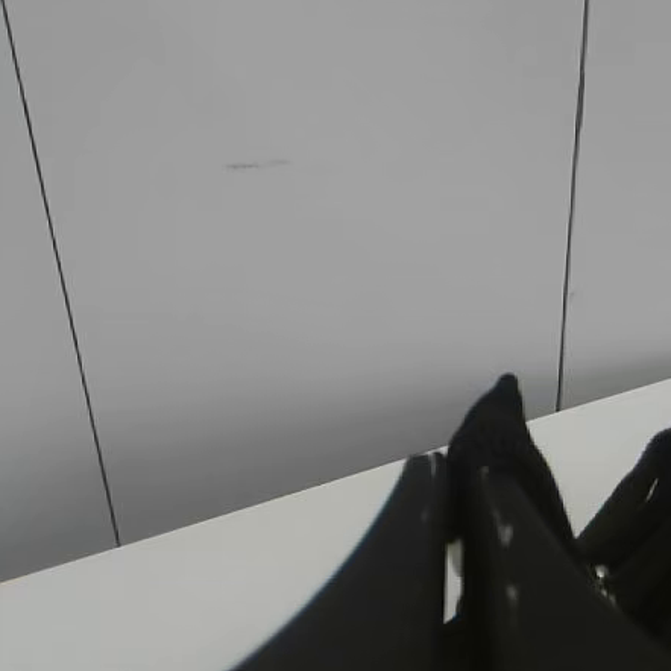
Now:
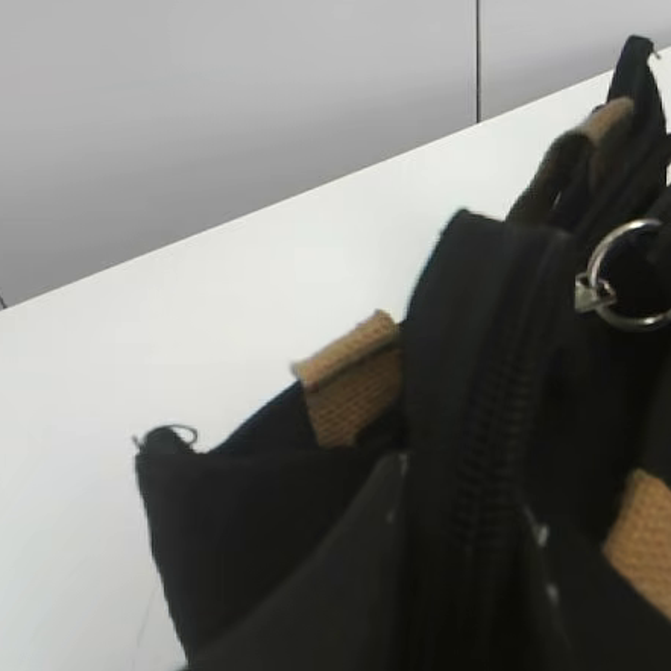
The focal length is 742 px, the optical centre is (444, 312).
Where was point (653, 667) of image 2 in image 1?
on the gripper
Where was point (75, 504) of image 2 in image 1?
out of view
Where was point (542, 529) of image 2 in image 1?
on the gripper
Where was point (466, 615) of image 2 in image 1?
moved
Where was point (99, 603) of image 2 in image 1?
out of view
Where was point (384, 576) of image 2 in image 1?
on the gripper
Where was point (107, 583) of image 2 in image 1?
out of view
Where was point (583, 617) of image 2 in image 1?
on the gripper
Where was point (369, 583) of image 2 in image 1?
on the gripper
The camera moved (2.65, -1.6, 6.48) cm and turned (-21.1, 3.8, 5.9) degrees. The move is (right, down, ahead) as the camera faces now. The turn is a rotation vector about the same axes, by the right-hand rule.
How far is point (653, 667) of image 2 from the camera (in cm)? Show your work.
Same point in image 1: it moves with the camera, so can't triangulate
Depth by eye ≈ 6.5 cm
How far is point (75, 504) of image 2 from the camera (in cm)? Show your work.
Same point in image 1: out of view, so can't triangulate
Depth by eye ≈ 36.9 cm
